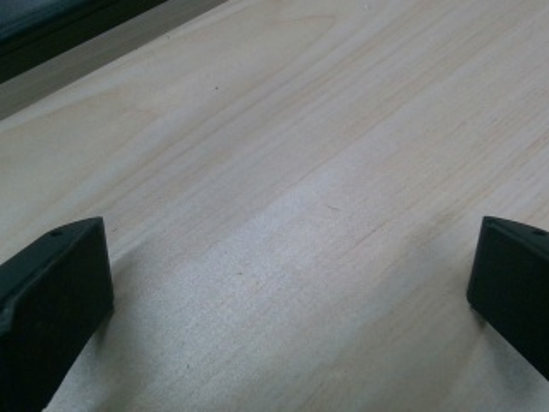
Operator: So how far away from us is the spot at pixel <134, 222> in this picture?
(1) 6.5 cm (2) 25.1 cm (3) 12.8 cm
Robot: (3)
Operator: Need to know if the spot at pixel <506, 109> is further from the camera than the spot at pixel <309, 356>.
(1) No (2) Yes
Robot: (2)
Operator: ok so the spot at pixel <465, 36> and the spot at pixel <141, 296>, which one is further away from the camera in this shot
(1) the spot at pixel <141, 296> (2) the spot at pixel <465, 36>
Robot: (2)
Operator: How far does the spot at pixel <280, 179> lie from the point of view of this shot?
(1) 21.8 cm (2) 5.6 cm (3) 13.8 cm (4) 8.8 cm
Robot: (3)
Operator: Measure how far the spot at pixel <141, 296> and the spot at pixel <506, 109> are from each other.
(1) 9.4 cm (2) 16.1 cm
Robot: (2)
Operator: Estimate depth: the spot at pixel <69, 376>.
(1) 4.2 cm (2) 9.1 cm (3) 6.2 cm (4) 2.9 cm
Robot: (2)
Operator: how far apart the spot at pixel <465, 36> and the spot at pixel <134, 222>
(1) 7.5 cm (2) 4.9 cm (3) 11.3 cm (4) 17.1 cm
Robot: (4)
